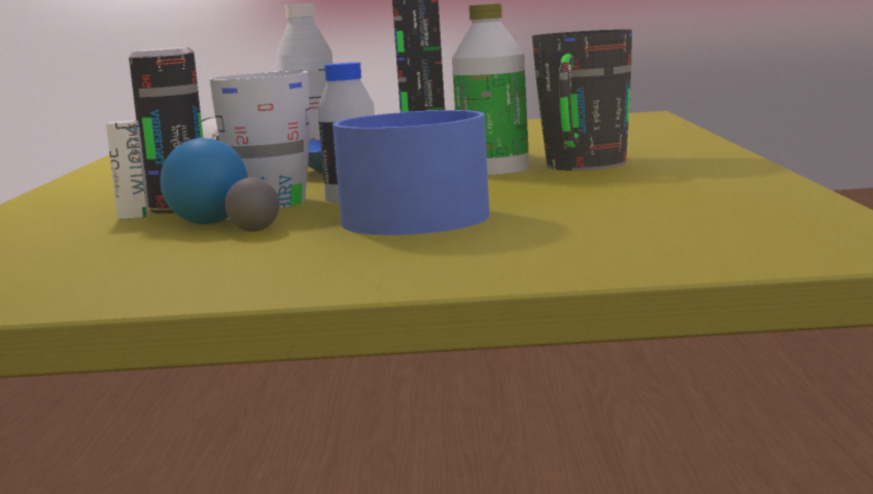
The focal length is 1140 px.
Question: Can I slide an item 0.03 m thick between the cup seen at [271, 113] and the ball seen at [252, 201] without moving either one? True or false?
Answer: true

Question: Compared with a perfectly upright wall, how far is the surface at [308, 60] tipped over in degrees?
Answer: around 0 deg

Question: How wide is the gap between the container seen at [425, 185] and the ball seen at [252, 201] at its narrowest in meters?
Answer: around 0.04 m

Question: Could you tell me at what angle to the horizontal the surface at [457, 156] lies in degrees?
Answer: around 90 deg

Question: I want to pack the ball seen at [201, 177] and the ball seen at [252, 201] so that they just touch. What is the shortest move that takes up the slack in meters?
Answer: around 0.01 m

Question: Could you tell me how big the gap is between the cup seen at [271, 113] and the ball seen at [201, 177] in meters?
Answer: around 0.02 m

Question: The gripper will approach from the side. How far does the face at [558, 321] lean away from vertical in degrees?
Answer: around 0 deg

